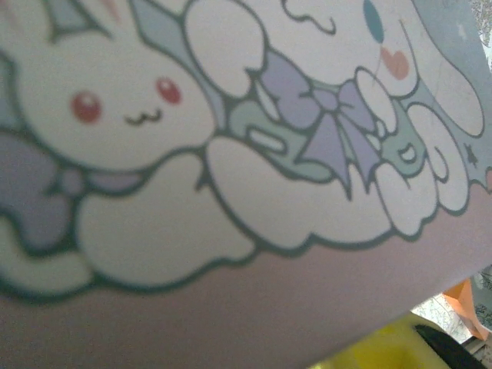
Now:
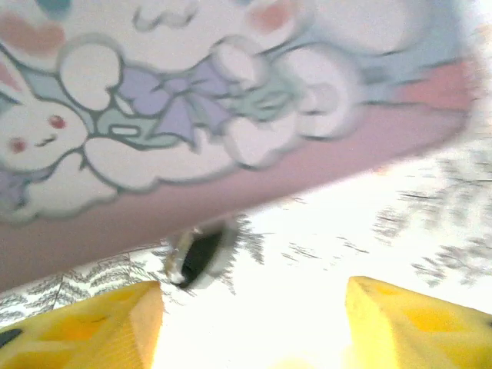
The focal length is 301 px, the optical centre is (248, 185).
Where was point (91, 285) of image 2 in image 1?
out of view
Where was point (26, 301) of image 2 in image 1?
out of view
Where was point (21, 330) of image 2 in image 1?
out of view
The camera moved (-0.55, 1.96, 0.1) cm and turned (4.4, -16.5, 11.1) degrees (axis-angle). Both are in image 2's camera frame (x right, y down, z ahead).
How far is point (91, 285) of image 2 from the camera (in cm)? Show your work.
Same point in image 1: out of view, so can't triangulate
Estimated depth ≈ 11.7 cm
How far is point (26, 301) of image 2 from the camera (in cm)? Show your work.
Same point in image 1: out of view, so can't triangulate
Estimated depth ≈ 11.0 cm
